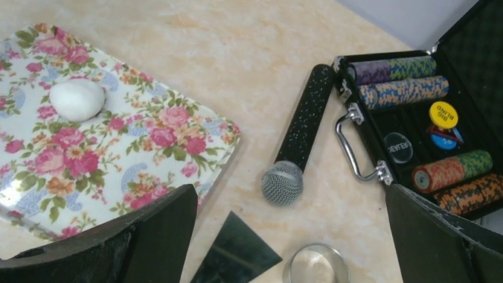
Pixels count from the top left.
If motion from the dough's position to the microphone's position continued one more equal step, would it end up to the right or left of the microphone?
right
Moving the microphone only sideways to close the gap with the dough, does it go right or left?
left
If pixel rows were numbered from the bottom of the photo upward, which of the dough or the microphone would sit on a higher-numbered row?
the dough
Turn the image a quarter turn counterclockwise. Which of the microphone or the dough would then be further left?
the dough
